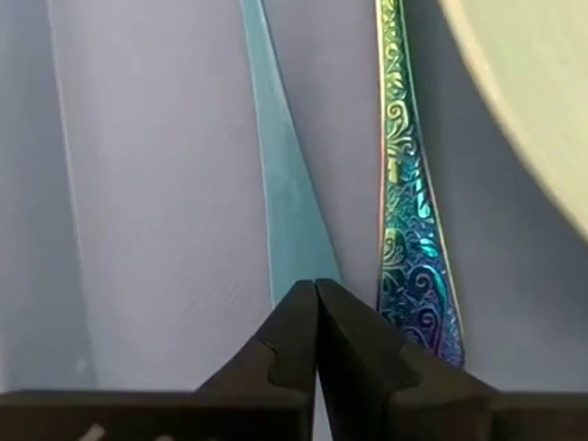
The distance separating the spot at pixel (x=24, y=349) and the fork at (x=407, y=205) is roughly 102 millimeters.
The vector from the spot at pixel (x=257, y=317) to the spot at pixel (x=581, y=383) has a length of 70 millimeters.
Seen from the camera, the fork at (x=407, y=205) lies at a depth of 99 millimeters.
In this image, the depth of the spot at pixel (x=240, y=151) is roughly 110 millimeters.
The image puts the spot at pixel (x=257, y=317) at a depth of 111 millimeters.
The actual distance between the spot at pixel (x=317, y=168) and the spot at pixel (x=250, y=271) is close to 30 millimeters.
